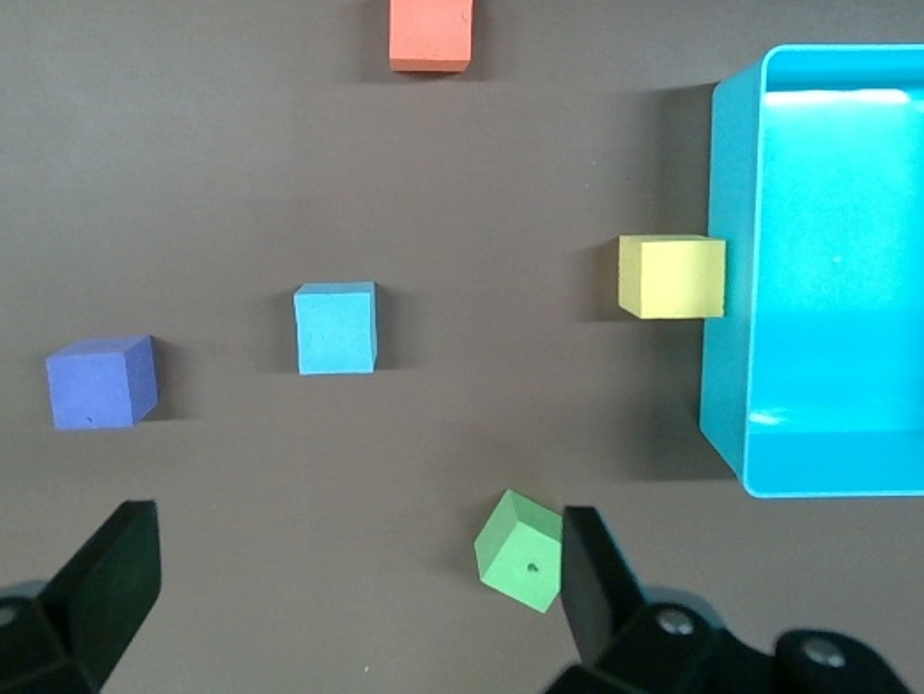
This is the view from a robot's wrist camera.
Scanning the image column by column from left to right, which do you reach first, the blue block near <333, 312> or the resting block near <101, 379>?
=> the resting block
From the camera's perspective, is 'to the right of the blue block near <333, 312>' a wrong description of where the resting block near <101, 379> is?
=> yes
